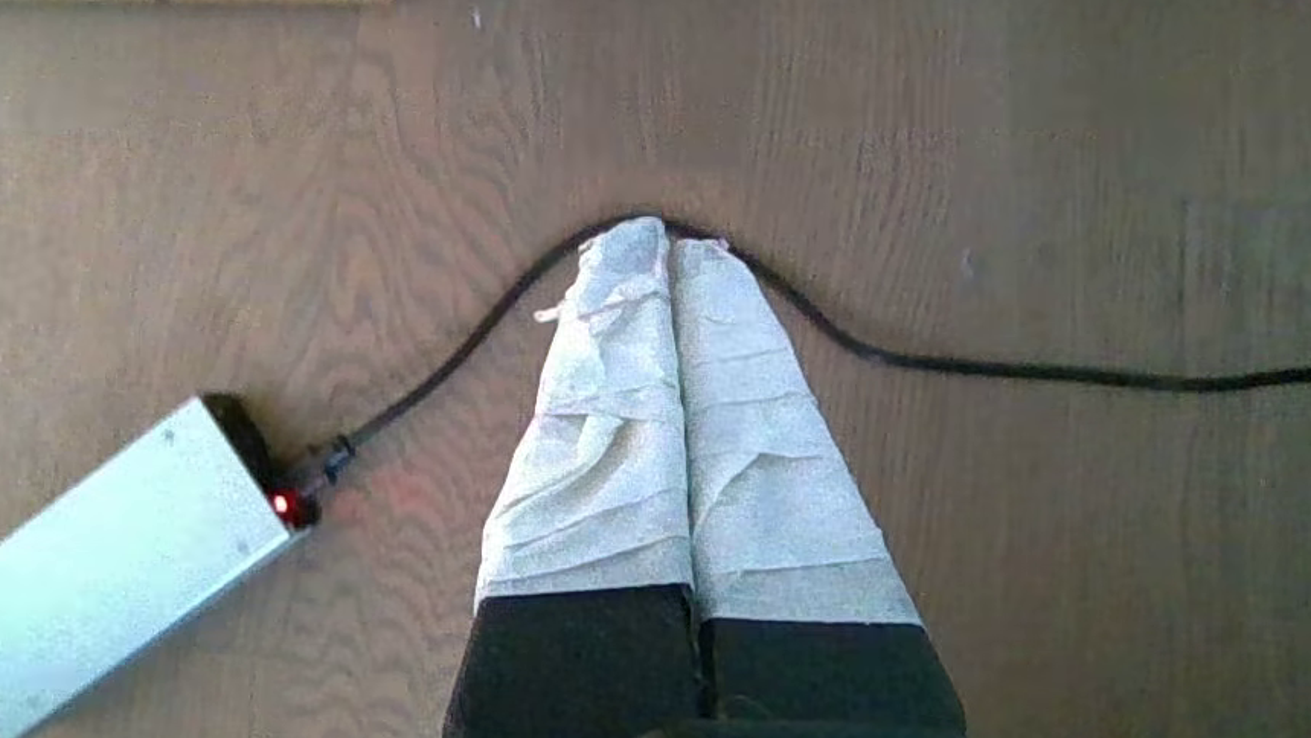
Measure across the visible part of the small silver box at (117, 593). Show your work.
Actual size ≈ 9.8 cm
Opposite edges: (52, 504), (153, 643)
Size in pixels = √((153 - 52)² + (643 - 504)²) = 172 px
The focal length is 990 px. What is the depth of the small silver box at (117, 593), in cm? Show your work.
Depth = focal length × actual size / size in pixels = 990 × 9.8 / 172 = 56.4 cm
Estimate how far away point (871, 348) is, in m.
0.589
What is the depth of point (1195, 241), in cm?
58.5
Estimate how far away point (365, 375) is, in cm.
60.9
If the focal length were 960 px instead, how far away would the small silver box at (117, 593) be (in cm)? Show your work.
Depth = focal length × actual size / size in pixels = 960 × 9.8 / 172 = 54.7 cm
